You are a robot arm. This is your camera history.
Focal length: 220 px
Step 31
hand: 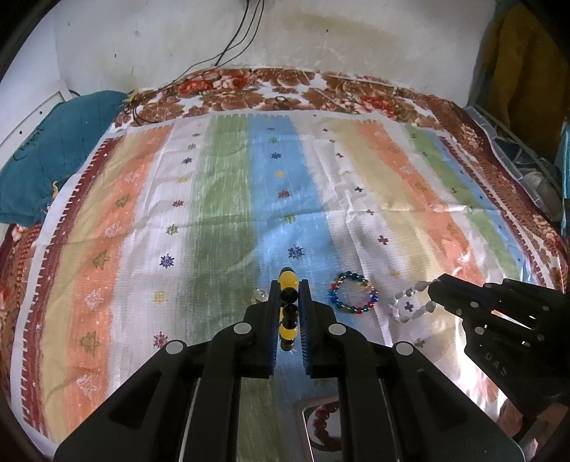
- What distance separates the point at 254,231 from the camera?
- It's roughly 32.5 cm from the lens.
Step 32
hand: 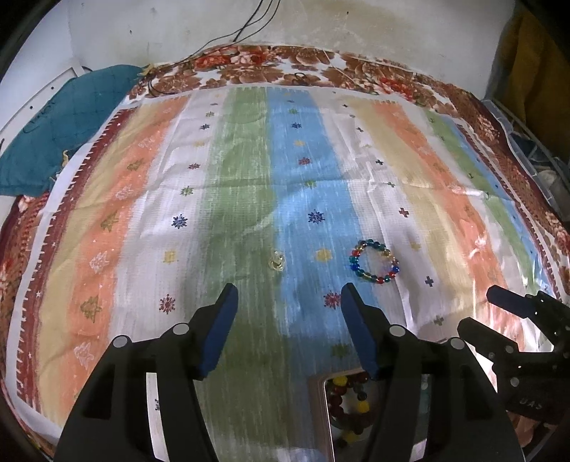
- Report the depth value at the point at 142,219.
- It's about 26.5 cm away.
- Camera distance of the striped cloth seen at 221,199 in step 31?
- Somewhere near 35.7 cm.
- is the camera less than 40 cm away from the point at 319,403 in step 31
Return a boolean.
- True
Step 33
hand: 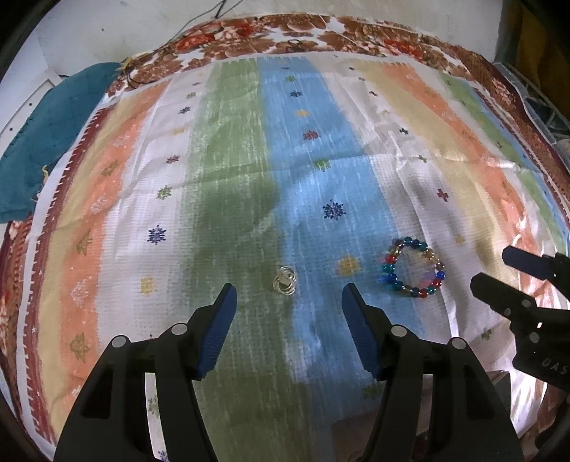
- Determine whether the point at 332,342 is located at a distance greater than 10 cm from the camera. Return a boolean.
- True
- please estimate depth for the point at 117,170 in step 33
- That's 25.2 cm.
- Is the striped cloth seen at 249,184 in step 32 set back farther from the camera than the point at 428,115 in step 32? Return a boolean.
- False
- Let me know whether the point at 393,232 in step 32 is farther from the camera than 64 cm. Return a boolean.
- False
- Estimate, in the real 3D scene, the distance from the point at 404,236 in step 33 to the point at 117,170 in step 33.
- It comes to 39.8 cm.
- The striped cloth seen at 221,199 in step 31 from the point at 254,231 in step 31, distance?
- About 8.9 cm, straight-line.
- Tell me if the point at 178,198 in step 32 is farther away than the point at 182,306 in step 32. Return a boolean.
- True
